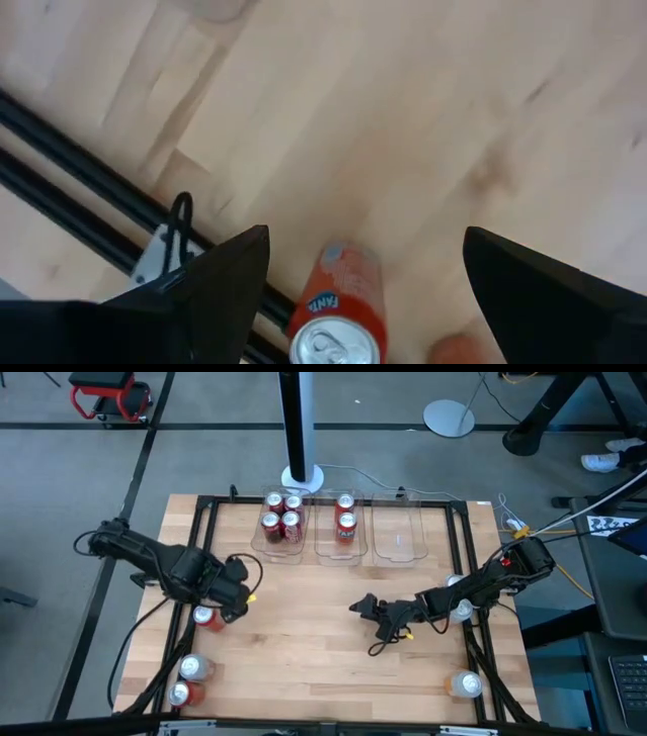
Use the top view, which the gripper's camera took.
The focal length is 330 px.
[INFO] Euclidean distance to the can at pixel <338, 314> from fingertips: 10.4 cm.
